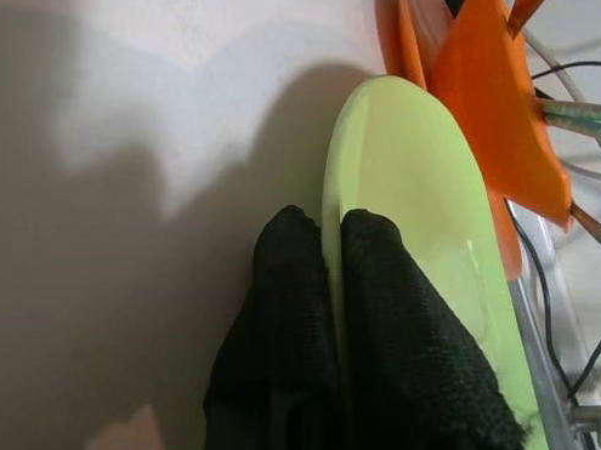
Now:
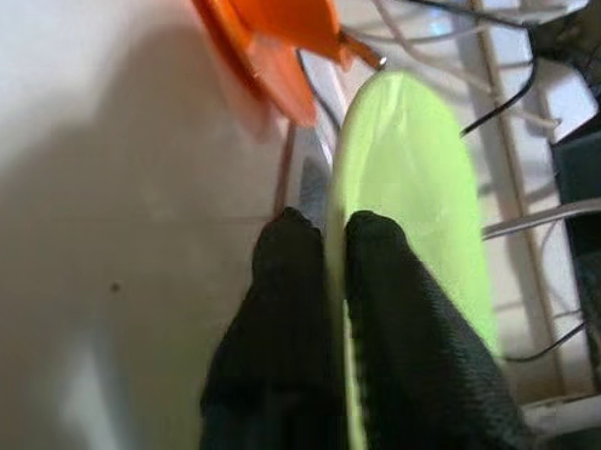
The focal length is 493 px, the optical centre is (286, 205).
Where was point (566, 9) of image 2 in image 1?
out of view
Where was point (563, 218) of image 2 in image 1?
out of view
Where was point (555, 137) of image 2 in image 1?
out of view
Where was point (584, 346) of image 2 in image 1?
out of view
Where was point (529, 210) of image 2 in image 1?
out of view
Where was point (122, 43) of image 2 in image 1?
hidden
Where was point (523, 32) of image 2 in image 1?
out of view
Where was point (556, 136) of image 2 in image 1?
out of view
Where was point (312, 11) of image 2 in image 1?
[543, 184]
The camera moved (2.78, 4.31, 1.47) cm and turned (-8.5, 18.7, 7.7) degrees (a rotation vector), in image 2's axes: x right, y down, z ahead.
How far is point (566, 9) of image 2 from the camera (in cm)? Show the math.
Same point in image 1: out of view, so can't triangulate
Depth ≈ 51.3 cm
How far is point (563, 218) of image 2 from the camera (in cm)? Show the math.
Same point in image 1: out of view, so can't triangulate
Depth ≈ 57.5 cm
